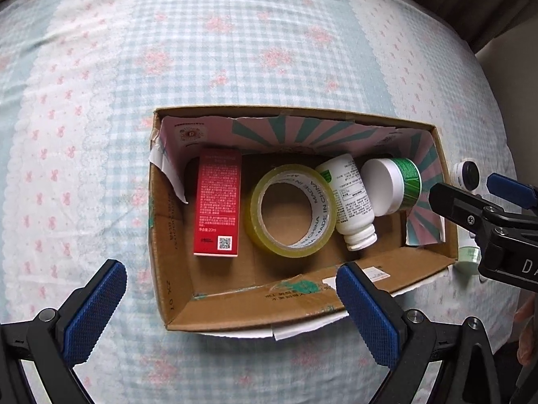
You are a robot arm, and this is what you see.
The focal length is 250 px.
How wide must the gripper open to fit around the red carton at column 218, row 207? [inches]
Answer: ~1.7 in.
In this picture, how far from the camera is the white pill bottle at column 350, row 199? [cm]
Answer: ~24.9 cm.
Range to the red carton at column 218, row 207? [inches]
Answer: ~9.3 in.
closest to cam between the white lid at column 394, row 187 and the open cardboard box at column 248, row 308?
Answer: The open cardboard box.
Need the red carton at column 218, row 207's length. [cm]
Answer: ~10.5 cm.
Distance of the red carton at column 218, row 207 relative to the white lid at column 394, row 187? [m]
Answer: ~0.193 m.
